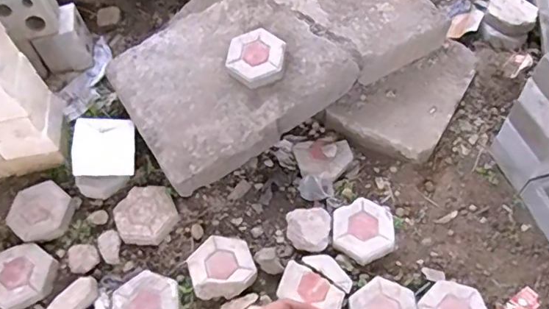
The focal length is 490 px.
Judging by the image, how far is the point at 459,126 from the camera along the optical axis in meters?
1.85

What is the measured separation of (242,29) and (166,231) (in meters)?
0.79

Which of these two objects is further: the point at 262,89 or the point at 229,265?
the point at 262,89

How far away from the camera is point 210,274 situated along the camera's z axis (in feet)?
5.07

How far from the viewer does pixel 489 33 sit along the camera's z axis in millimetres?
2050

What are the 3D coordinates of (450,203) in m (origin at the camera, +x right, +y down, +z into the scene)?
(0.616, 0.171, 1.707)

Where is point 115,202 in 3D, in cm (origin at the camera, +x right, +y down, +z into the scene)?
(-56.5, 17.0, 175.5)

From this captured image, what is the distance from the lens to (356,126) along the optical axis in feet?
6.03

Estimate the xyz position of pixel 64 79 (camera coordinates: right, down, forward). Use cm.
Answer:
(-89.9, -32.3, 211.5)

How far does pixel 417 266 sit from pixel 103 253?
1017 millimetres

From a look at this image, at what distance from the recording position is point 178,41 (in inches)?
73.34

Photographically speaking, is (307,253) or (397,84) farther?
(397,84)

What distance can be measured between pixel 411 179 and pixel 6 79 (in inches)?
53.54

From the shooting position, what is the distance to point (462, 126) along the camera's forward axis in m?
1.85

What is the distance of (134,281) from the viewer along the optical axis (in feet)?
5.08

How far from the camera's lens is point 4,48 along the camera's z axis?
1512 mm

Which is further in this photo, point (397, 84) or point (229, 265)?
point (397, 84)

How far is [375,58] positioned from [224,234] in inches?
31.97

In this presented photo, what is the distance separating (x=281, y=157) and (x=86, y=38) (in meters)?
1.05

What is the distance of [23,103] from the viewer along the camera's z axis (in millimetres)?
1563

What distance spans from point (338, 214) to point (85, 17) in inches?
57.28
